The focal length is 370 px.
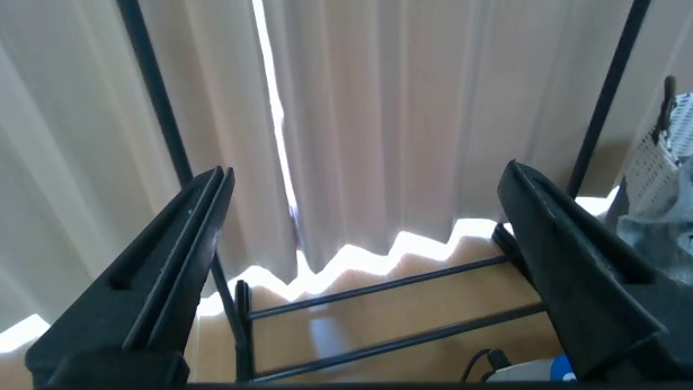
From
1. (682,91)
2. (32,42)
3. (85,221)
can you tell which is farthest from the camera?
(682,91)

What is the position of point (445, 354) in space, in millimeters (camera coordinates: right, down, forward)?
(219, 354, 819)

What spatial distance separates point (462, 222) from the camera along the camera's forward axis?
107.3 cm

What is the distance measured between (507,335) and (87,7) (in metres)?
1.023

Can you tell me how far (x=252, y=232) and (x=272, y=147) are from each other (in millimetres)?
276

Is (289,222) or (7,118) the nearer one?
(7,118)

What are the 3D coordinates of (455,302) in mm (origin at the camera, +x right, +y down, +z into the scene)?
(271, 268, 921)

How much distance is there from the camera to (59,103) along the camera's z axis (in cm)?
61.9

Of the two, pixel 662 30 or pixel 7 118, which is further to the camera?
pixel 662 30

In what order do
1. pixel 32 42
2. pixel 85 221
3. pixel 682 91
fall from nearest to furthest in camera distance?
pixel 32 42
pixel 85 221
pixel 682 91

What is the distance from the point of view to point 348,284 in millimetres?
980

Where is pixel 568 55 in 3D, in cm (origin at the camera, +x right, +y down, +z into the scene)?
(48.5, -30.5, 81.0)

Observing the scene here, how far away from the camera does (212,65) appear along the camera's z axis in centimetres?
67.7

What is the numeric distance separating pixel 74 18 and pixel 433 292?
0.922m

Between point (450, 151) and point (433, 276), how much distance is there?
0.335 meters

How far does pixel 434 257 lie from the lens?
3.386 feet

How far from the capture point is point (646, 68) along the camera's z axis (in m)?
0.884

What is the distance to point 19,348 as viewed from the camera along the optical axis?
0.901m

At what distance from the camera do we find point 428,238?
3.453ft

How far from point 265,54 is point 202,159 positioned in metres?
0.269

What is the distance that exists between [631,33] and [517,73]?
0.239 m

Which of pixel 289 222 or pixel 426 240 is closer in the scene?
pixel 289 222

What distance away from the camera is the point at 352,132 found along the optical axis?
798 millimetres
